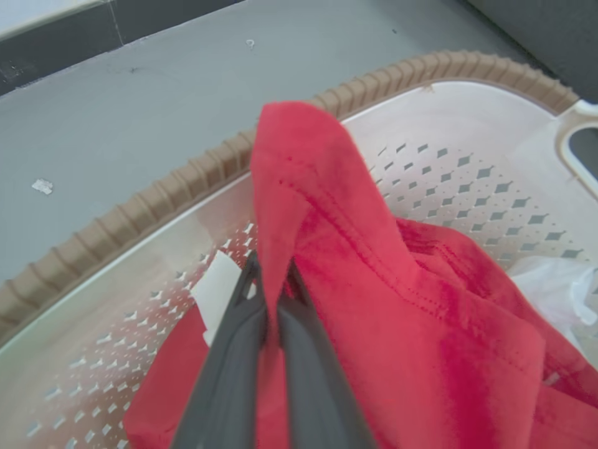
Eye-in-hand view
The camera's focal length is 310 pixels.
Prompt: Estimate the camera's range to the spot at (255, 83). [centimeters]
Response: The spot at (255, 83) sits about 32.4 cm away.

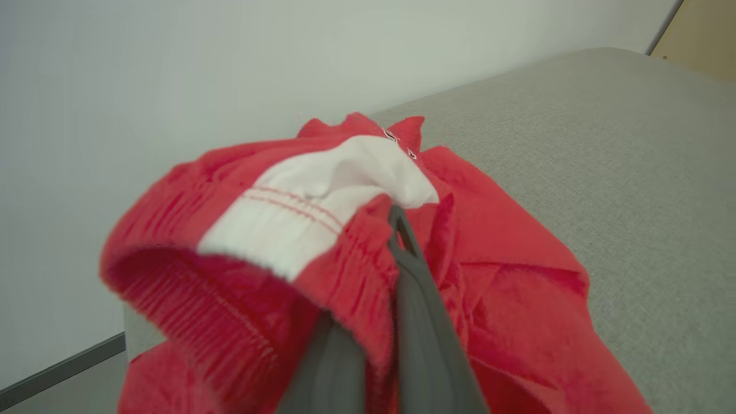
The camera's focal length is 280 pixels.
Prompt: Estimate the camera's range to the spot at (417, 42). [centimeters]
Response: The spot at (417, 42) sits about 36.7 cm away.

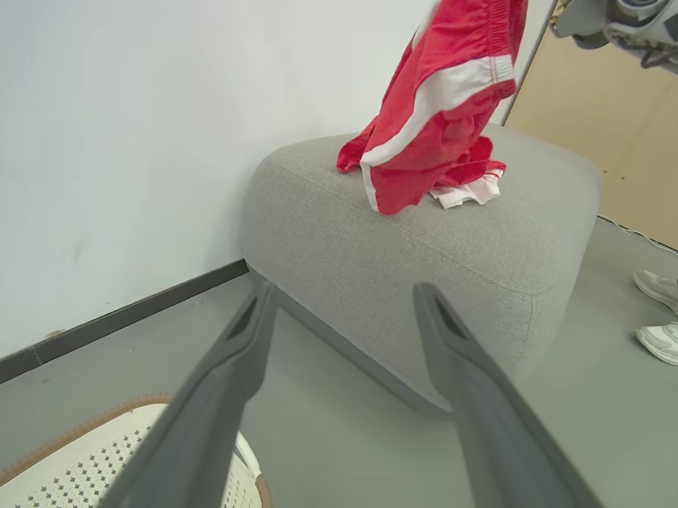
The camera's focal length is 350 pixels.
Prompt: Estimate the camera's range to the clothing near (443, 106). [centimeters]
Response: The clothing near (443, 106) sits about 30.1 cm away.

